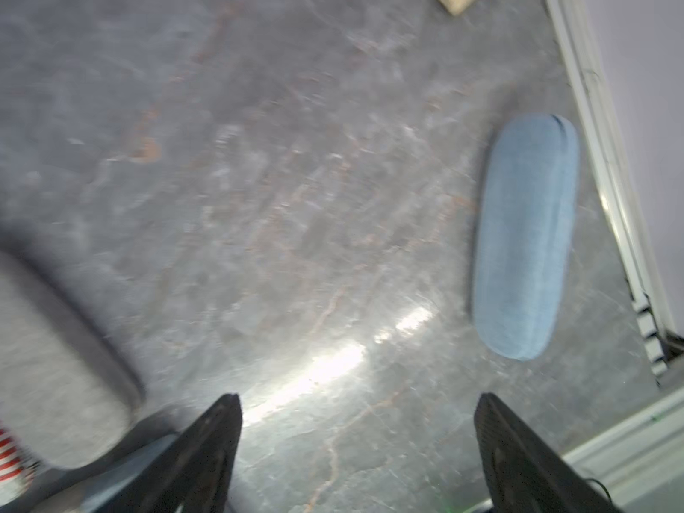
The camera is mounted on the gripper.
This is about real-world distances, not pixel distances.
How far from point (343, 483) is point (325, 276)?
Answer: 187 millimetres
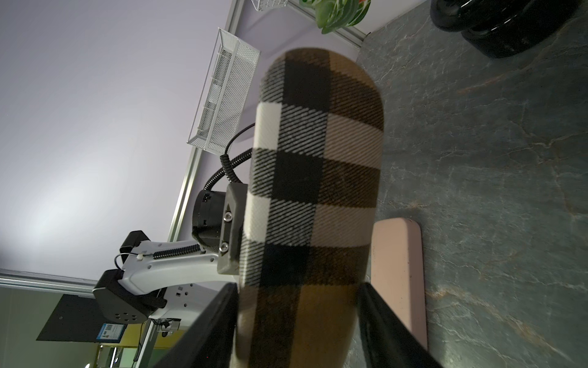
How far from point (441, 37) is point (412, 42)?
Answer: 72 millimetres
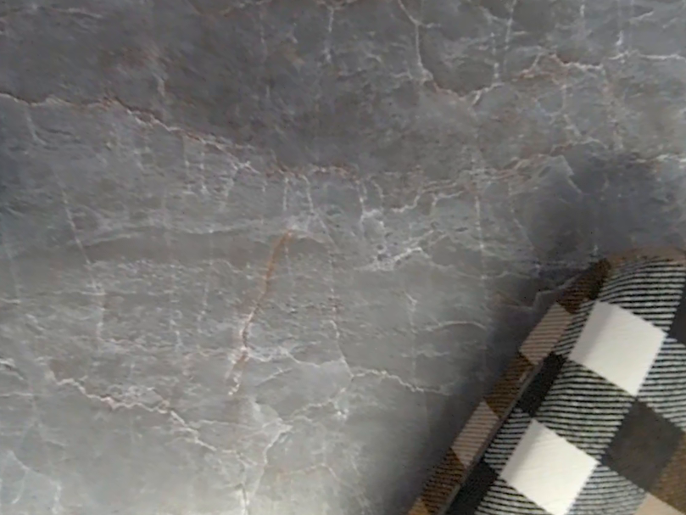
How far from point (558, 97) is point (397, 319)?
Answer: 74 millimetres
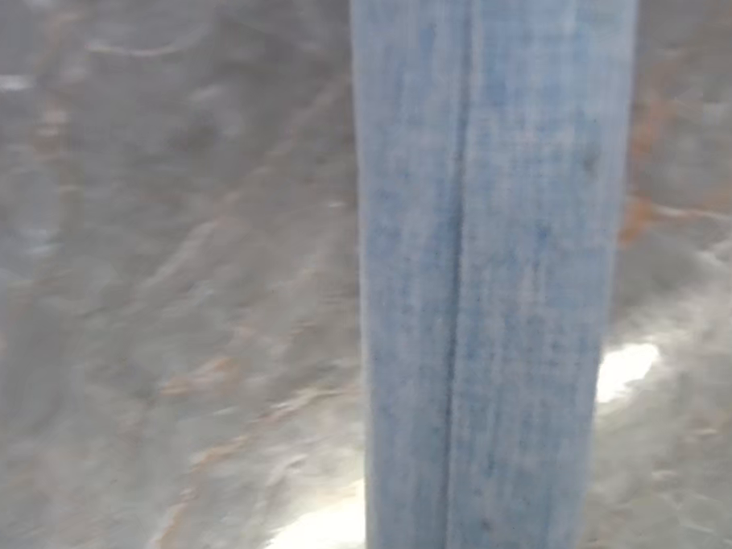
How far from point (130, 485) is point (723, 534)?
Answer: 155 millimetres
